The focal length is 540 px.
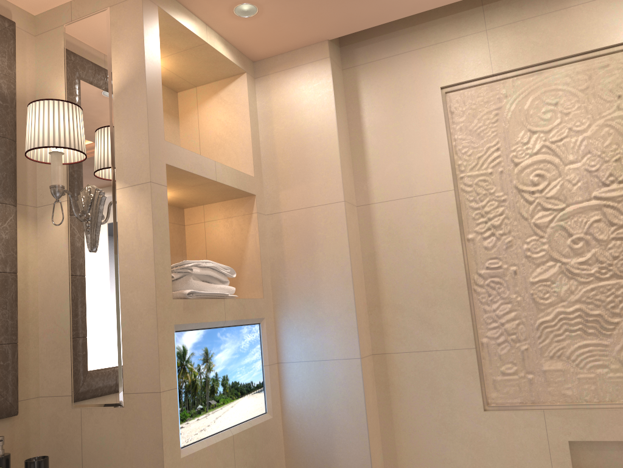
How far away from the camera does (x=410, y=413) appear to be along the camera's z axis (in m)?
2.19

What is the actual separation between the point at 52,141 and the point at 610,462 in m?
2.16

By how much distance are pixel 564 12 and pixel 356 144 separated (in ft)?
3.17

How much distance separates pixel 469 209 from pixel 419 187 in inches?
8.9

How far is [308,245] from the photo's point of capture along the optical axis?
7.49 feet

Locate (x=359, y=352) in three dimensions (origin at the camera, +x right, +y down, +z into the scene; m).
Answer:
(0.19, 0.47, 2.15)

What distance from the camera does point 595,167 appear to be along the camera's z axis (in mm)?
2040

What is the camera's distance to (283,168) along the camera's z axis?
7.78 ft

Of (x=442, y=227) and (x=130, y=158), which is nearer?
(x=130, y=158)

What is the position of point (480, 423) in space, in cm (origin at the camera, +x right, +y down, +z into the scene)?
(65, 73, 208)

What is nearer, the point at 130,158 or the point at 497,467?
the point at 130,158

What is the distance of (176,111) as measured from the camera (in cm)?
252

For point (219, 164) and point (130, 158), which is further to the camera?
point (219, 164)

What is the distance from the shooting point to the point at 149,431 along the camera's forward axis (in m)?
1.59

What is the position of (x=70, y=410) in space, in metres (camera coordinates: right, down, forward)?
(-0.77, 0.56, 1.72)

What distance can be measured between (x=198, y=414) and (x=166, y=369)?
24cm

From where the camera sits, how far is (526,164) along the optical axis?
7.01ft

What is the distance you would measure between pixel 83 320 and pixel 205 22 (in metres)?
1.22

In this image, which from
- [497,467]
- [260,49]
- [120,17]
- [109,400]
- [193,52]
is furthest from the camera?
[260,49]

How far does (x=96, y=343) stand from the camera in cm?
170

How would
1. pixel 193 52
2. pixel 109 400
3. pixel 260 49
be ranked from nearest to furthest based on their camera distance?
pixel 109 400 → pixel 193 52 → pixel 260 49

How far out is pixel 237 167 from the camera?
238 cm

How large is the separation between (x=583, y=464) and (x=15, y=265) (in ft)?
6.85
